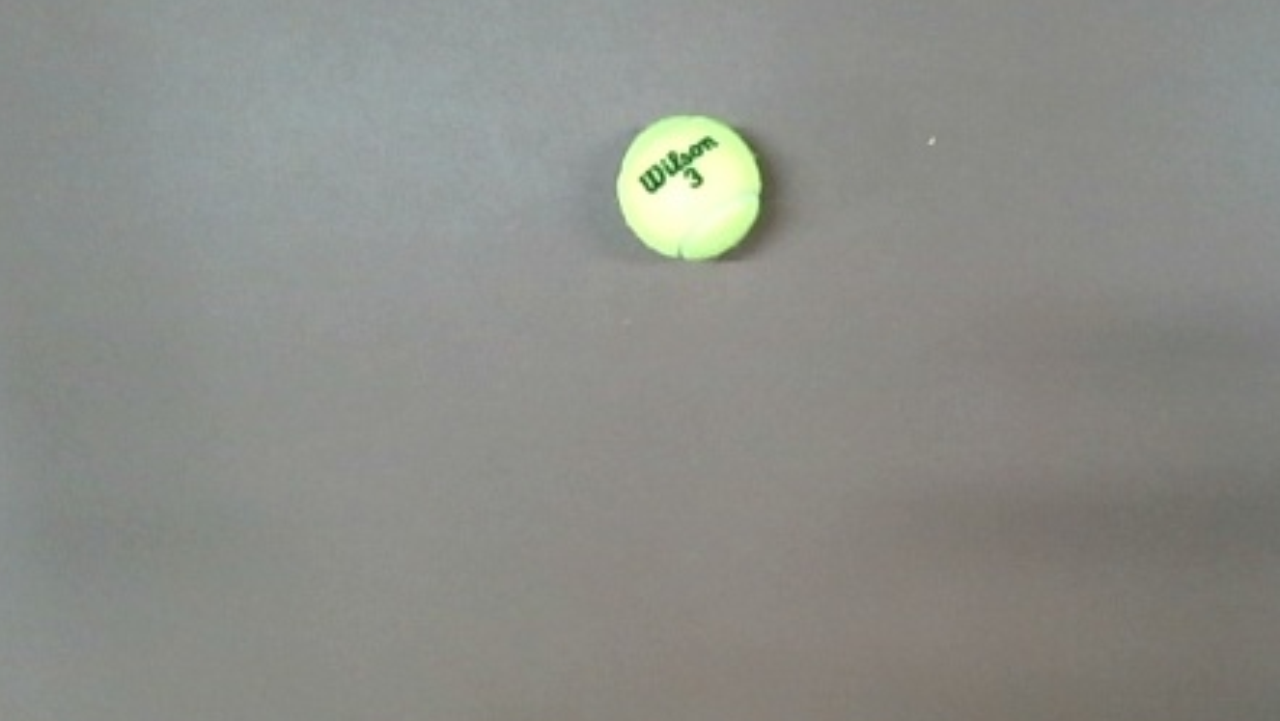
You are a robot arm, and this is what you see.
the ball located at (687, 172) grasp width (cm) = 6.8
